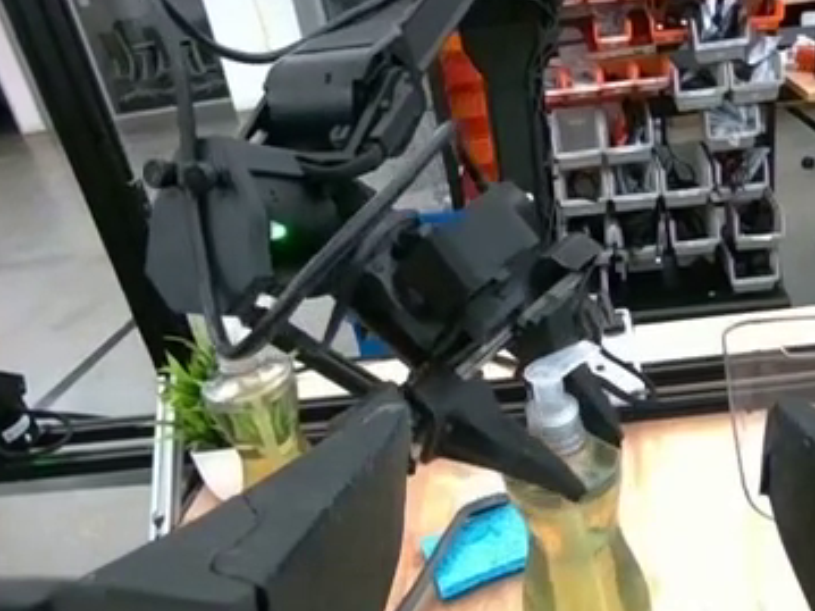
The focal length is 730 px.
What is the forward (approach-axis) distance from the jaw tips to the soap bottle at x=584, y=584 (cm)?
20.6

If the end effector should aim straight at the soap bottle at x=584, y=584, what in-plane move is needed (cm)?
right 2.7 / down 21.2

